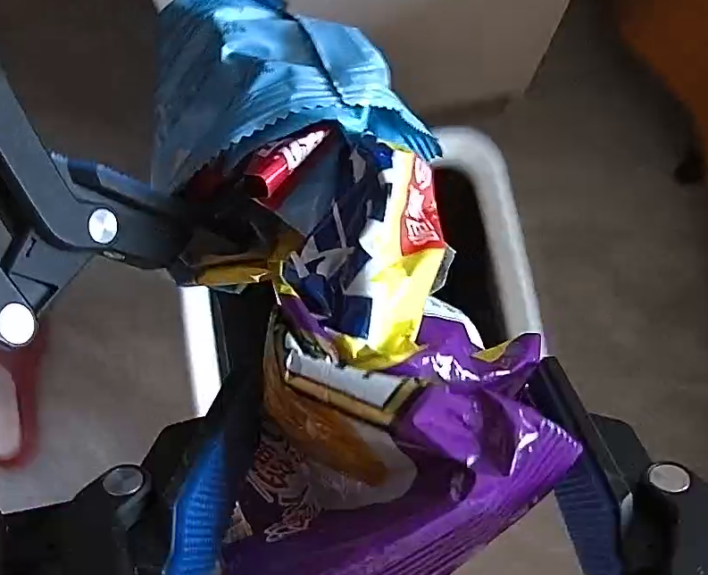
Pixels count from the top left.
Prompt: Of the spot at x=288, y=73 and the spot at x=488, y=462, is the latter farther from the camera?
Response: no

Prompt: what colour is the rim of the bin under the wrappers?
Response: the rim is white or light grey.

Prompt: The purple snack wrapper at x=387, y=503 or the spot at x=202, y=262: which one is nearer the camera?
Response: the purple snack wrapper at x=387, y=503

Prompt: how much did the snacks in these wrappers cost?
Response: can't tell from the photo

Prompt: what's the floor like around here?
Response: it's a plain, smooth-looking floor in a dull greyish brown.

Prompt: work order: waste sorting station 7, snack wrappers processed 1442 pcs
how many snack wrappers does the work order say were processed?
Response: the work order says 1442 pcs were processed.

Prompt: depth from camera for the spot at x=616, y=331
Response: 600 mm

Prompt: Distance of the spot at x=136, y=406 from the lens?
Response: 599 mm

